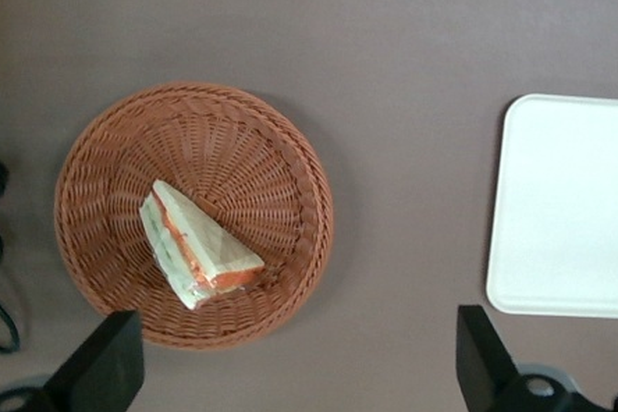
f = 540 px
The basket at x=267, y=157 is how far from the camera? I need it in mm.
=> ~605 millimeters.
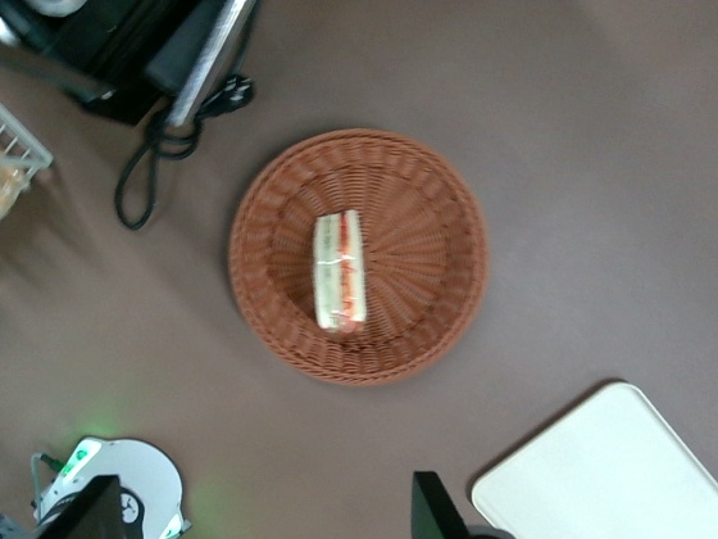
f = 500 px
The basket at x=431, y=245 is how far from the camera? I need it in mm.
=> ~596 millimeters.
